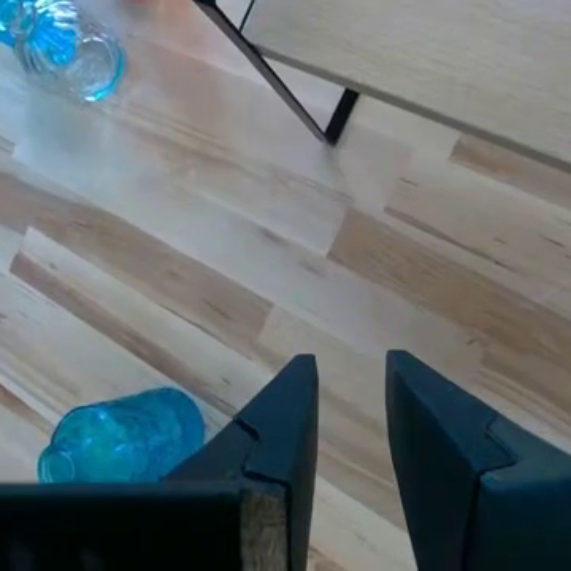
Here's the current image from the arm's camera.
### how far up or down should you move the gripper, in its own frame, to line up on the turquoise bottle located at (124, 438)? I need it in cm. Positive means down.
13.4

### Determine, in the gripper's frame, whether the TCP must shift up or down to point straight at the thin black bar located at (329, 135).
up

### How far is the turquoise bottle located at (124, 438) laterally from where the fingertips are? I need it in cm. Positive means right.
-11.5

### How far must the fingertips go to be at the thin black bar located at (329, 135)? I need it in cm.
27.1

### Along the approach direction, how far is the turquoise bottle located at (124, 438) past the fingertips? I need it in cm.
15.4

